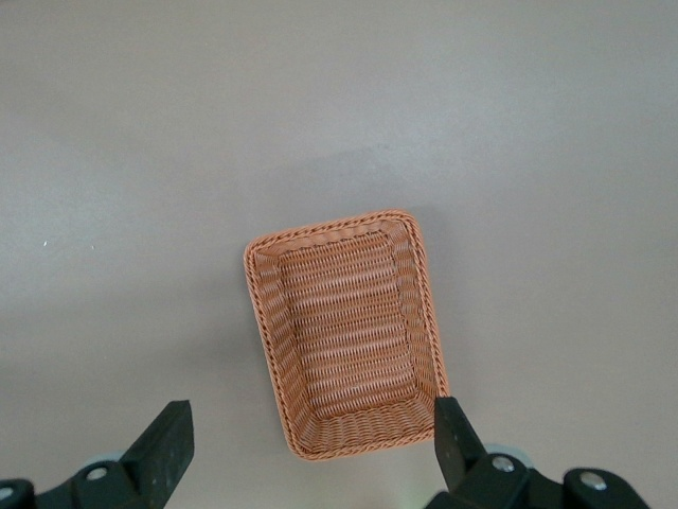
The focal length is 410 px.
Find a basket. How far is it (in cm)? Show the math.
Position in the image: (340, 292)
Opposite edges: (327, 223), (372, 449)
Apparent size = sqrt((372 - 327)**2 + (449 - 223)**2) = 230 px
True size ~ 33.0 cm
Distance = focal length * true size / apparent size = 410 * 33.0 / 230 = 58.8 cm
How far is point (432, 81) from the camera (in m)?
0.576
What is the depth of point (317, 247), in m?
0.613
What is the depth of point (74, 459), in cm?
67.5
